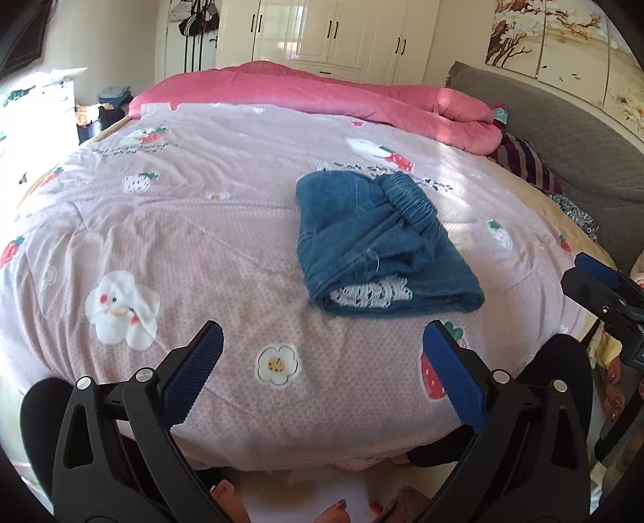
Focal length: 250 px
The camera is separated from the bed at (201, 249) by 0.232 metres.
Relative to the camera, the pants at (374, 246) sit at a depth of 0.182 metres.
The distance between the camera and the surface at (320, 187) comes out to 0.255 metres.
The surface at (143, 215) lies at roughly 0.249 metres from the camera.
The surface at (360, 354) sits 0.183 metres from the camera.
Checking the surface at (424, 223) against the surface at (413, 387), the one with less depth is the surface at (413, 387).
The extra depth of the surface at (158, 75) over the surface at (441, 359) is 1.994 metres.
